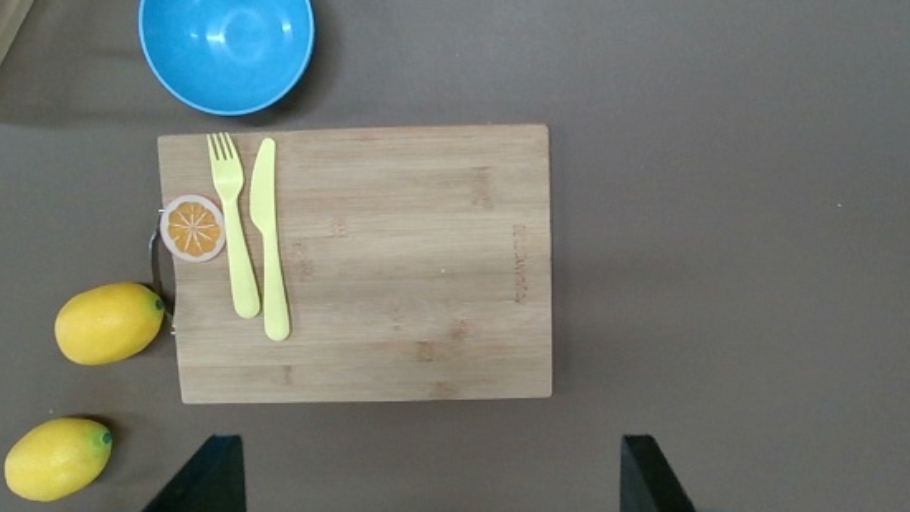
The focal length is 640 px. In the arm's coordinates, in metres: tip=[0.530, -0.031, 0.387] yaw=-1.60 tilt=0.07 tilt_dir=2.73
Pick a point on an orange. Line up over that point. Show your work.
Orange: pixel (192, 220)
Going straight down, the gripper lands at: (474, 210)
Gap right in the image: about -0.240 m
Gap up in the image: about -0.004 m
Image right, in the arm's axes = (cos(yaw), sin(yaw)) = (cos(-1.60), sin(-1.60)) = (-0.029, -1.000)
Image up, in the arm's axes = (-sin(yaw), cos(yaw)) = (1.000, -0.029)
Move = gap right * image right + gap up * image up = -0.240 * (-0.029, -1.000) + (-0.004) * (1.000, -0.029) = (0.003, 0.240) m
Target = tip + move = (0.530, -0.031) + (0.003, 0.240) = (0.533, 0.209) m
Length of the move = sqrt(0.003^2 + 0.240^2) = 0.240 m
Already lined up (within 0.02 m)? 0.240 >= 0.02, so no
